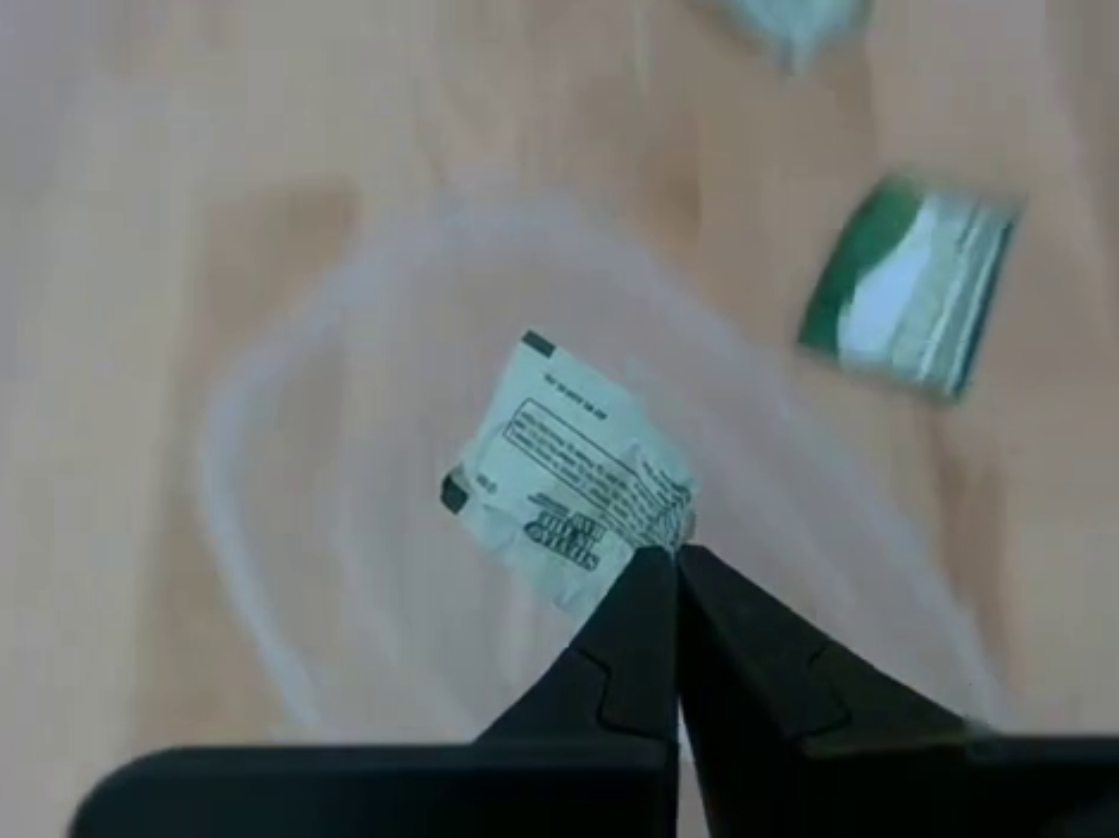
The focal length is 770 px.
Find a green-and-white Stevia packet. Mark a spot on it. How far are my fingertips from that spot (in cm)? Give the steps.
Where the fingertips would meet: pixel (665, 571), depth ≈ 11.0 cm
Green-and-white Stevia packet: pixel (898, 310), depth ≈ 17.9 cm
Forward = object depth − fingertip depth = 17.9 − 11.0 = 6.9 cm
Right of the fingertips ≈ 6.1 cm
Down from the fingertips ≈ -4.8 cm
Distance = √(forward² + right² + down²) = √(6.9² + 6.1² + (-4.8)²) = 10.4 cm
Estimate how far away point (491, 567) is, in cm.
17.5
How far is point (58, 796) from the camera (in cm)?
17.4
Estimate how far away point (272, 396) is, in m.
0.197
